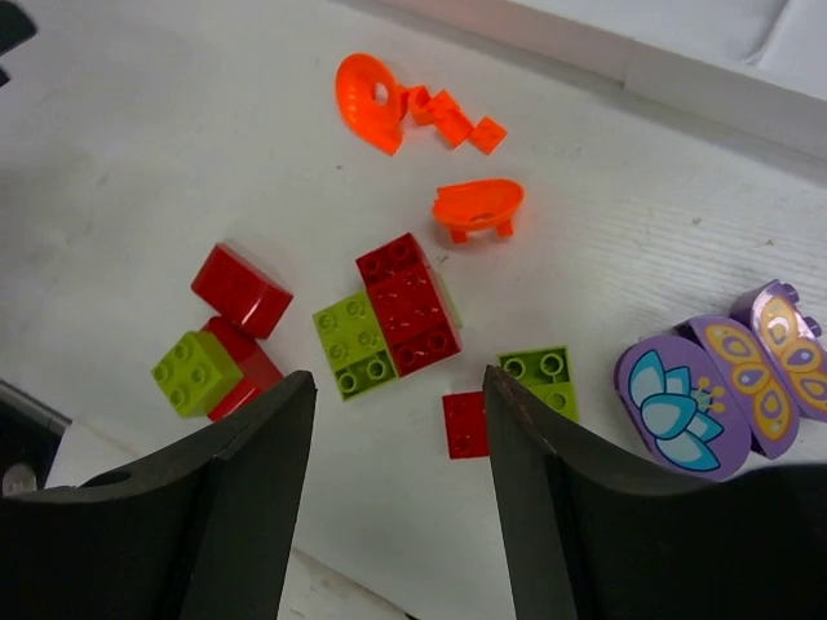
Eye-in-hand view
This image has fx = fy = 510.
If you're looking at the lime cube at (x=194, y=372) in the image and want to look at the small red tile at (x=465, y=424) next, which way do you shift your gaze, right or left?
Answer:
right
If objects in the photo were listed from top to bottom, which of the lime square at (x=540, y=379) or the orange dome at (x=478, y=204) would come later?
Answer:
the lime square
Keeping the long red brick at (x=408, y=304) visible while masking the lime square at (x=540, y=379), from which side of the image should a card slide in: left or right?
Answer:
right
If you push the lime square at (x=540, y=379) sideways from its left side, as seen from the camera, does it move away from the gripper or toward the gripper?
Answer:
away from the gripper
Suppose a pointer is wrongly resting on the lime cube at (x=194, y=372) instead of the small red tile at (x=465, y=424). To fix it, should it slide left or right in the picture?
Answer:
right
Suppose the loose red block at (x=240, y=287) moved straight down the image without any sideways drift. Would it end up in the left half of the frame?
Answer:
yes
